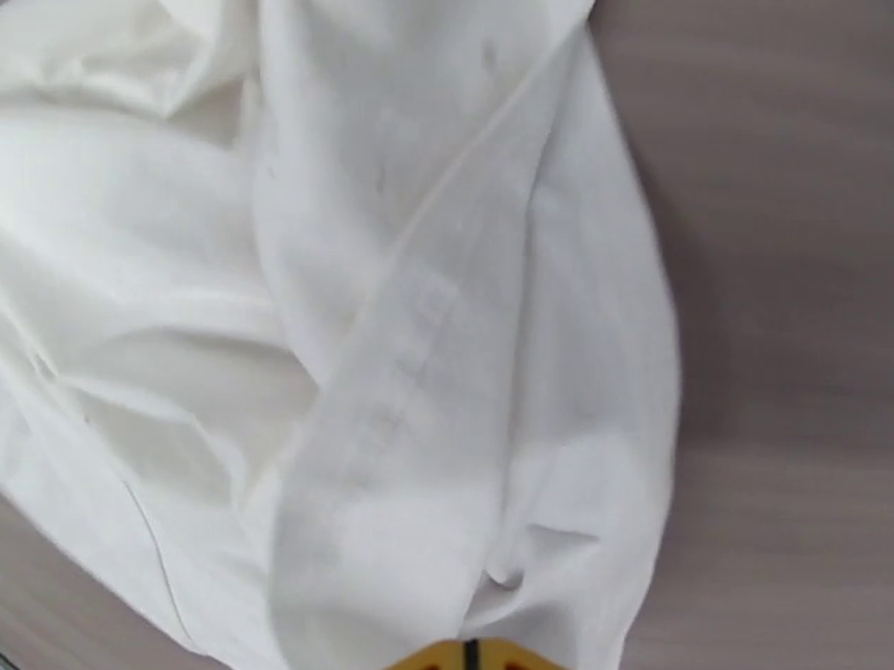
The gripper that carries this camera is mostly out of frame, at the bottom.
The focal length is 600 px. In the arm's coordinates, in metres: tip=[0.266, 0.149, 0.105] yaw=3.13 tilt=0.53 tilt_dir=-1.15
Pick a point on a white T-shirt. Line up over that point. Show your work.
White T-shirt: pixel (388, 362)
Where the gripper would land: (560, 534)
Gap right in the image ≈ -0.045 m
Gap up in the image ≈ 0.052 m
Image right, in the arm's axes = (cos(yaw), sin(yaw)) = (cos(3.13), sin(3.13)) = (-1.000, 0.012)
Image up, in the arm's axes = (-sin(yaw), cos(yaw)) = (-0.012, -1.000)
Move = gap right * image right + gap up * image up = -0.045 * (-1.000, 0.012) + 0.052 * (-0.012, -1.000) = (0.044, -0.053) m
Target = tip + move = (0.266, 0.149) + (0.044, -0.053) = (0.310, 0.096) m
Distance to move = sqrt(0.044^2 + (-0.053)^2) = 0.069 m
Lined up already (within 0.02 m)? 0.069 >= 0.02, so no
